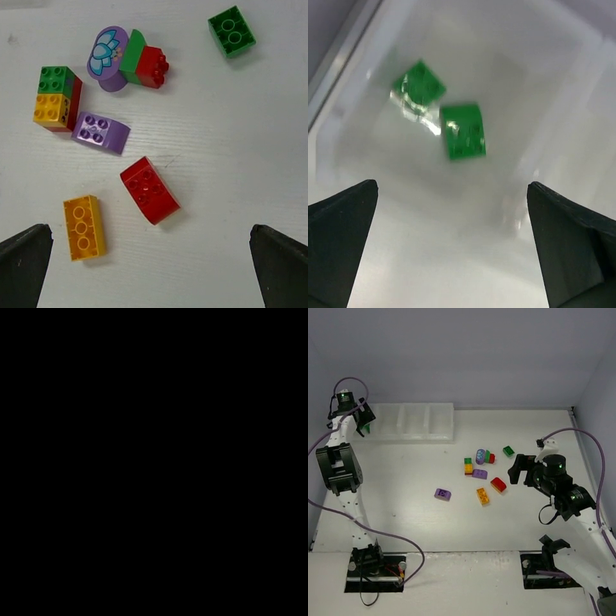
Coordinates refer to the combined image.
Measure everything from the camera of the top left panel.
Input: how far is the curved purple brick @ (100, 133) away from the gripper tips
A rough figure will do. Tell me briefly.
Output: 23 centimetres, roughly.
Input: Distance, please: fingertips to the orange-yellow brick @ (84, 227). A rough figure will do. Tell me briefly.
Output: Distance is 22 centimetres.
Input: Say whether the red brick @ (150, 190) is less than 13 centimetres from the pincer tips. (yes/no)
Output: No.
Input: Checking alignment with the lone green brick @ (232, 31): does the arm go left or right? Tell me briefly.
Output: It's right for the lone green brick @ (232, 31).
Input: How much farther forward along the gripper's pointing direction is the lone green brick @ (232, 31) than the fingertips? A rough figure will do. Tell me briefly.
Output: 26 centimetres forward.
